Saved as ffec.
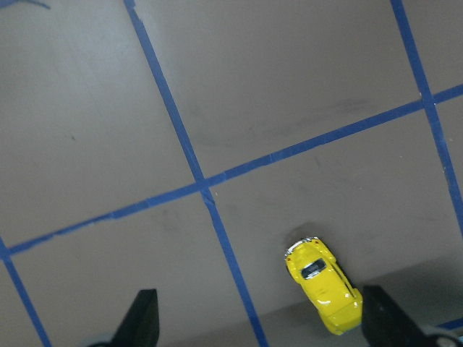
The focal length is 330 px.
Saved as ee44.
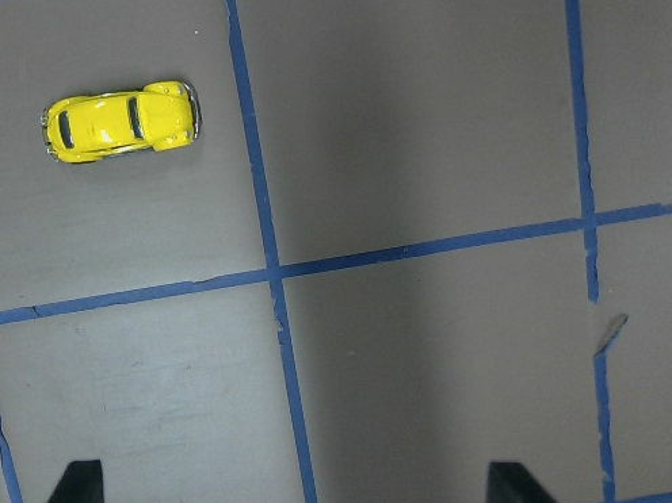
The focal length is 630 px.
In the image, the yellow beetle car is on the left.
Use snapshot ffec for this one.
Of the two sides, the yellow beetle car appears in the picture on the right.
